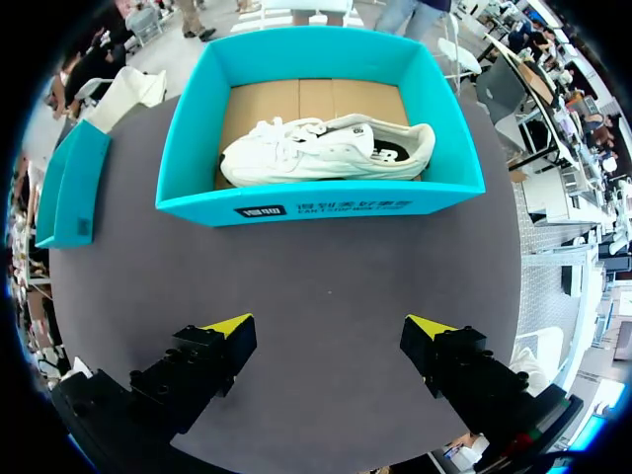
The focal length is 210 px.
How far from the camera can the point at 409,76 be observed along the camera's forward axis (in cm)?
28.9

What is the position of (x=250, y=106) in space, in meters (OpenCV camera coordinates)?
(-0.150, -0.256, 0.307)

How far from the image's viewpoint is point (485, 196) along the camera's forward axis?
0.354 m

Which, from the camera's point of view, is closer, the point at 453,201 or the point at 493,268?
the point at 453,201

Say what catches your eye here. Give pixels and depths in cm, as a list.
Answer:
- teal shoebox (317, 202): 22.0 cm

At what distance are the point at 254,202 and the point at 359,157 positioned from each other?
0.395 feet

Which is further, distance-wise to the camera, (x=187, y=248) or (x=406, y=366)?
(x=406, y=366)

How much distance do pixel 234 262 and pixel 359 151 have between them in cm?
23.6

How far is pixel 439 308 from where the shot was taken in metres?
0.324

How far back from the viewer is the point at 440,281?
0.327m

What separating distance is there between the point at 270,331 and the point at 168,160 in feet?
0.901

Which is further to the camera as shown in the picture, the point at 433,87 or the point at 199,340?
the point at 433,87

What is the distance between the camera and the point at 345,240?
31.4cm

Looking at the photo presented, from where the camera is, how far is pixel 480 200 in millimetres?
350

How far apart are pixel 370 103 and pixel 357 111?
1.50 inches

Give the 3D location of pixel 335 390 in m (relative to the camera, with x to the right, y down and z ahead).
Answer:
(0.008, 0.256, 0.295)

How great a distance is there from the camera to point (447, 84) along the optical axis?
0.206 metres

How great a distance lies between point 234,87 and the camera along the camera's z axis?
304mm
